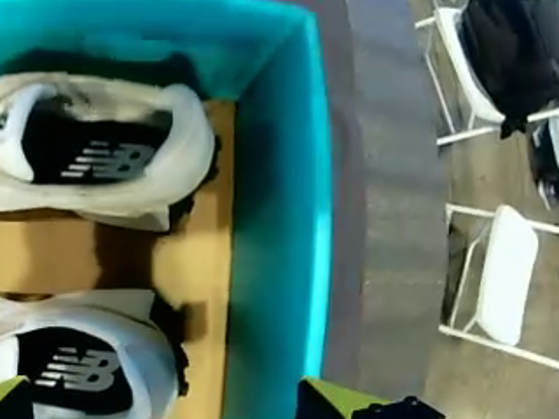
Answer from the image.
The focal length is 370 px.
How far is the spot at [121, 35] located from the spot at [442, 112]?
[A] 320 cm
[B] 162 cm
B
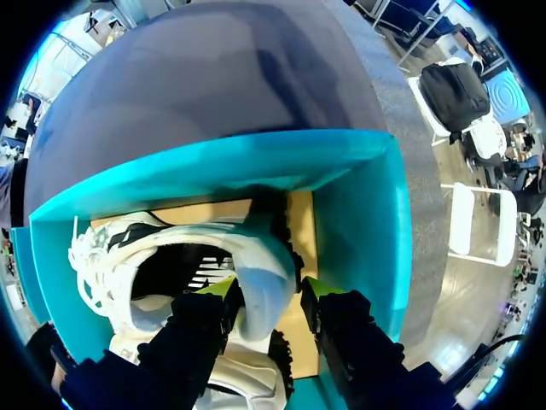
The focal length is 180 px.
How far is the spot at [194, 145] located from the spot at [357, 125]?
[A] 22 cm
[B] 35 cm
A
